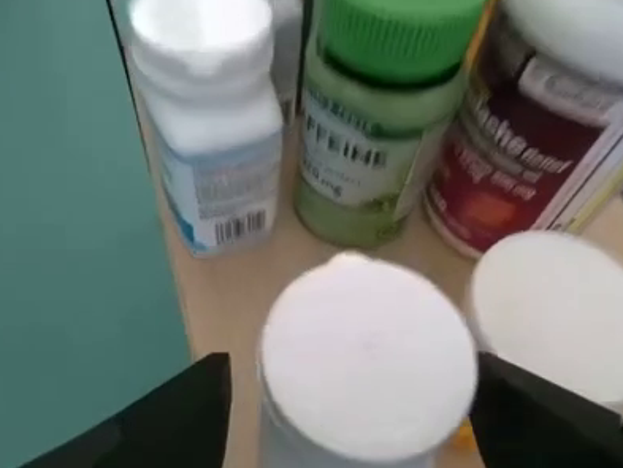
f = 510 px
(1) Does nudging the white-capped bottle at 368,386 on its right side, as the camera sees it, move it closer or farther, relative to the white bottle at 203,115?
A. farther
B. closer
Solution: B. closer
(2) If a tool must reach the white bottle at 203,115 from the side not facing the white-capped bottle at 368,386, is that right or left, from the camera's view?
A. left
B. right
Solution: A. left
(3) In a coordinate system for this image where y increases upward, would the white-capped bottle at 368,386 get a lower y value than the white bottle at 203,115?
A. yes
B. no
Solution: A. yes
